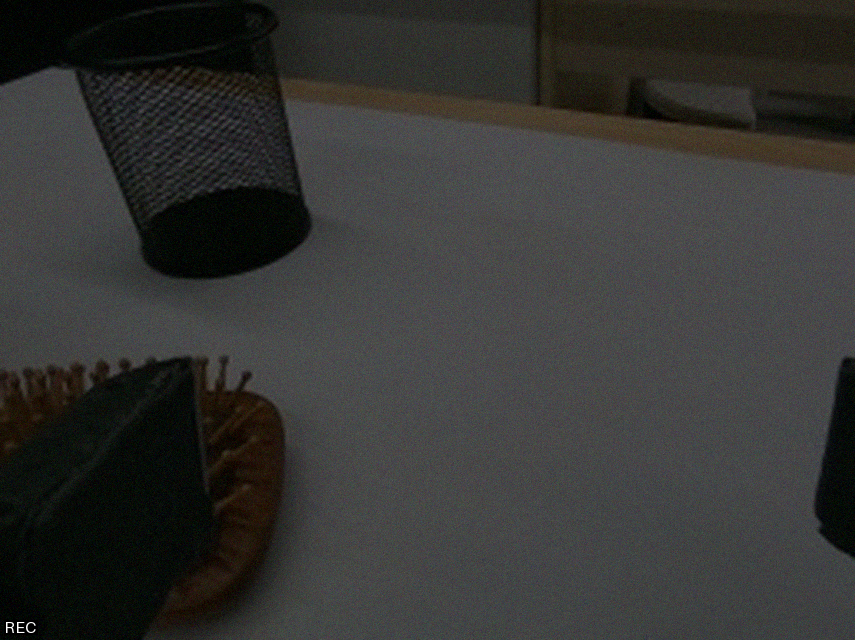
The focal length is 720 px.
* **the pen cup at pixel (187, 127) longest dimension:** 0.126 m
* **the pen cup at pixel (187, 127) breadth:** 0.076 m
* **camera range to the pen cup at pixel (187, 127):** 0.287 m
